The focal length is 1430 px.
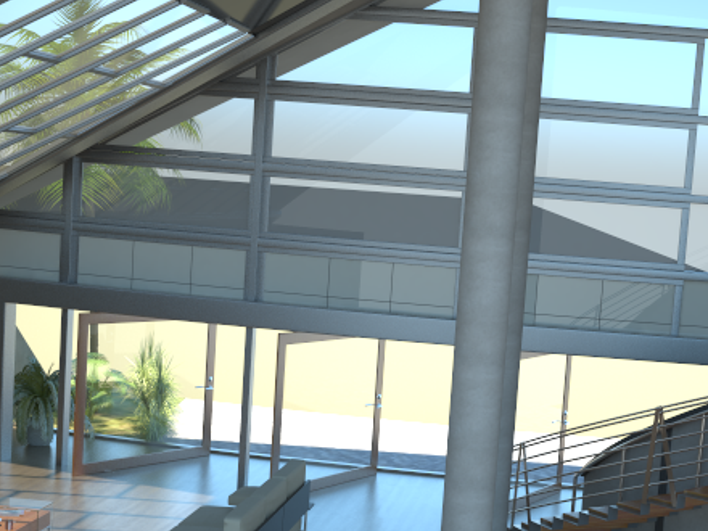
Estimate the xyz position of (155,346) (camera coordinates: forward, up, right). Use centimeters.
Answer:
(1822, -103, -249)

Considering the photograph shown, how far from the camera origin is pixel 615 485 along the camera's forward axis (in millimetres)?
13695

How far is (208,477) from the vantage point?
58.3ft

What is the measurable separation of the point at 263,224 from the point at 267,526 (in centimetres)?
522

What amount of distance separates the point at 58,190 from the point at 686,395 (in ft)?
48.2

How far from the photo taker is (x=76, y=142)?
1668cm

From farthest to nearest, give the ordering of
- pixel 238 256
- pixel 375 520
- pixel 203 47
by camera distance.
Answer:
pixel 238 256 > pixel 375 520 > pixel 203 47

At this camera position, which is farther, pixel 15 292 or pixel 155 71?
pixel 15 292

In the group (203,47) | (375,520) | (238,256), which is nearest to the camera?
(203,47)

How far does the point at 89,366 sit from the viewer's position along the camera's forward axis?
17.4m

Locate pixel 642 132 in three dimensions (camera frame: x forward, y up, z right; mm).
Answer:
(16193, 1518, 3295)

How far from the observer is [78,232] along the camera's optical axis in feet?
58.4

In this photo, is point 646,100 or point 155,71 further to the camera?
point 646,100

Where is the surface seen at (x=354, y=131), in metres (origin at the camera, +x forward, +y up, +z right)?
(16.74, 1.55, 0.02)

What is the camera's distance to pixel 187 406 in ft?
61.5

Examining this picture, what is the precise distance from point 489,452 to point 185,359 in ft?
29.3

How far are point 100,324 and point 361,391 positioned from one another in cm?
329

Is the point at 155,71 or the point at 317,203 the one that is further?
the point at 317,203

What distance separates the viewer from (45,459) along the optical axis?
1829 centimetres

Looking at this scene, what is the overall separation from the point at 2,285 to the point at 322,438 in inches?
170

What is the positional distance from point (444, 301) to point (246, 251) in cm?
244

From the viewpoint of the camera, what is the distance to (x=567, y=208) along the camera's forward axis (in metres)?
16.3

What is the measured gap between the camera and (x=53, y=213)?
58.8 ft
